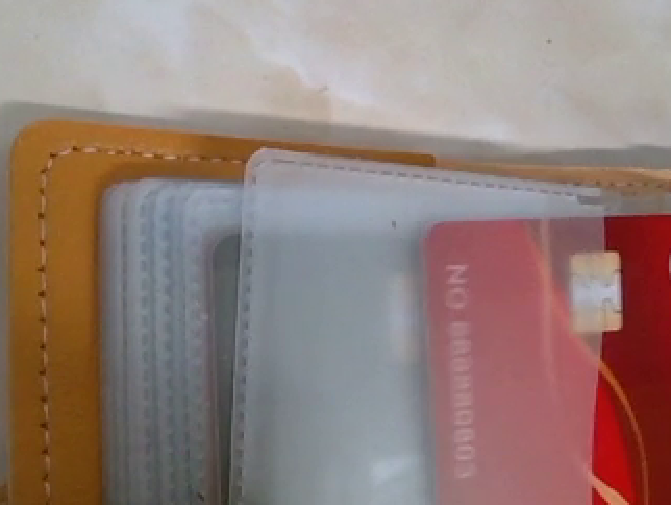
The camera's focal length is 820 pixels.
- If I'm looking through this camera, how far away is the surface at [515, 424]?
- 4.2 in
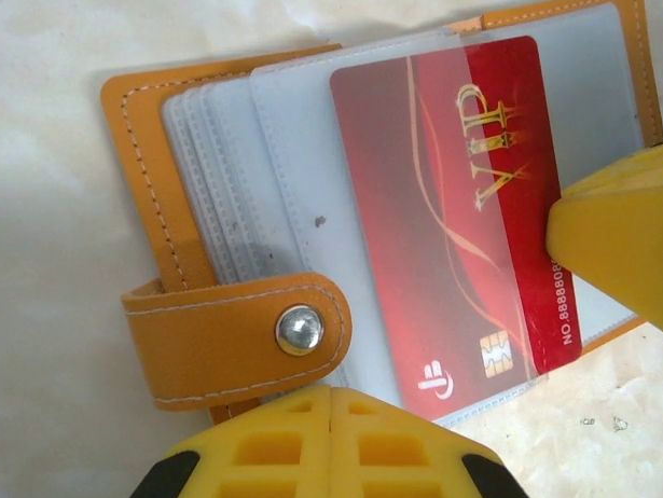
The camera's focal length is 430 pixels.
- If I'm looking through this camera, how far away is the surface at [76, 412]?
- 3.3 in
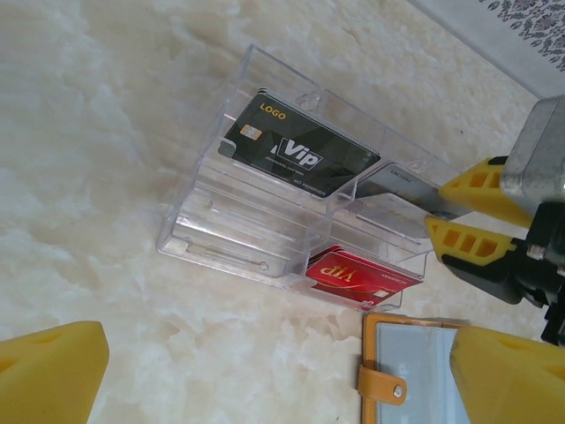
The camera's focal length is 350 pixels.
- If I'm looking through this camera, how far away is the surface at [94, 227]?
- 8.5 in
